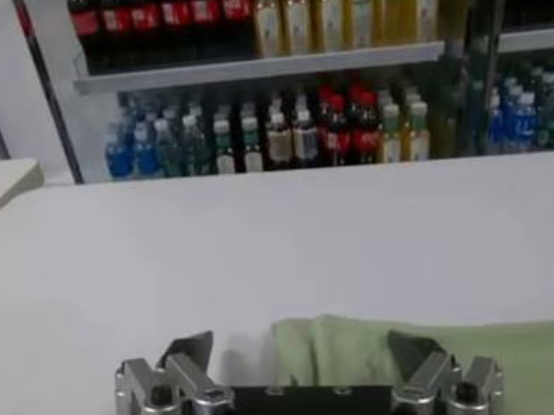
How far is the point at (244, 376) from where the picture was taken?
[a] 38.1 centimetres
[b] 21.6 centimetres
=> b
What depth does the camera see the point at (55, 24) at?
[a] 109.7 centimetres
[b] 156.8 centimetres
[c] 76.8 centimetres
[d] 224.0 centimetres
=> a
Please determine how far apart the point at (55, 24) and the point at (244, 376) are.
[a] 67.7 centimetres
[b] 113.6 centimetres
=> b
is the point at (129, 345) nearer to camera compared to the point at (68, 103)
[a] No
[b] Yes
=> b
